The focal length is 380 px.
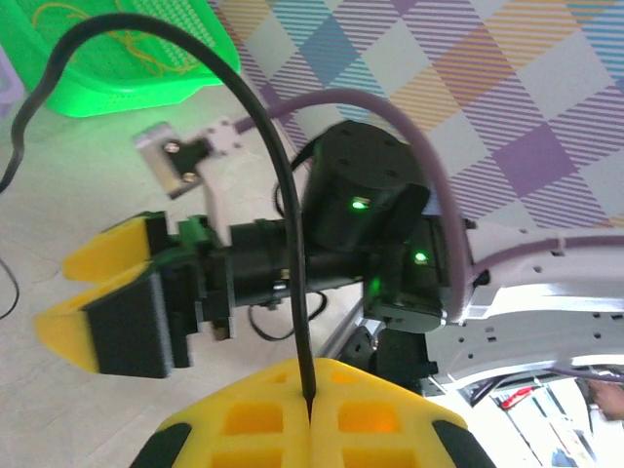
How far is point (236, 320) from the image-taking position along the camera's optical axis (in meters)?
0.441

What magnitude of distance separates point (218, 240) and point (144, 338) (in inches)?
2.60

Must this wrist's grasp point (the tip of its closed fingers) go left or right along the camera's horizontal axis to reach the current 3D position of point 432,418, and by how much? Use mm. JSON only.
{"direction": "right", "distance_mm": 20}

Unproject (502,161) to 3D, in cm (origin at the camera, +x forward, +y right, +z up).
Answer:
(61.3, 31.6, 11.9)

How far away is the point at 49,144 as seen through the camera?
14.85 inches

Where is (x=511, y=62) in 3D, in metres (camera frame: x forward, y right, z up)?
(0.559, 0.302, 0.254)

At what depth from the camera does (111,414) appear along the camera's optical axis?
1.032 ft

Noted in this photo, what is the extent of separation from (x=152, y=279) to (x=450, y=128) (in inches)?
22.93

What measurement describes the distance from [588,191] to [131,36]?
0.693m

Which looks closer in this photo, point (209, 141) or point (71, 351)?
point (71, 351)

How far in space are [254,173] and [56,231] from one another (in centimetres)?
29.3

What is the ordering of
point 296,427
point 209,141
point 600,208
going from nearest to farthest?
point 296,427, point 209,141, point 600,208

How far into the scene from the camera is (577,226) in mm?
596

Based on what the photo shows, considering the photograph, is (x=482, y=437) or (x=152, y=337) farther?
(x=482, y=437)

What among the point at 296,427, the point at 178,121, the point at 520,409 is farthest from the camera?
the point at 520,409

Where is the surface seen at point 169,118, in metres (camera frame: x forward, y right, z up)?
(0.506, -0.182, 0.155)

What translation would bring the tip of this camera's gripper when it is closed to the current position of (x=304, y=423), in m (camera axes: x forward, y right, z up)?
(-0.029, -0.001, 0.004)

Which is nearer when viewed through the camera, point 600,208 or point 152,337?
point 152,337

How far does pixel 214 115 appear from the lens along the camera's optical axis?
574 mm

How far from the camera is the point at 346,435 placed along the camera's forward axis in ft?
0.199

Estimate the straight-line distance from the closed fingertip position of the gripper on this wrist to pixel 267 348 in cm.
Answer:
37.9

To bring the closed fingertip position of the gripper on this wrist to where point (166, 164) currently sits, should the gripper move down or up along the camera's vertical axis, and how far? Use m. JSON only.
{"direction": "up", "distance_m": 0.074}

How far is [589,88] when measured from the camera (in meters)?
0.527

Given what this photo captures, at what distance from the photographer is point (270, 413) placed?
7.2cm

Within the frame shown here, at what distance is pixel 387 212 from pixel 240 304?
110 millimetres

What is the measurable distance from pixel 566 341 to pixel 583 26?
1.411 ft

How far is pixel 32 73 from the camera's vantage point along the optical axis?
0.345 m
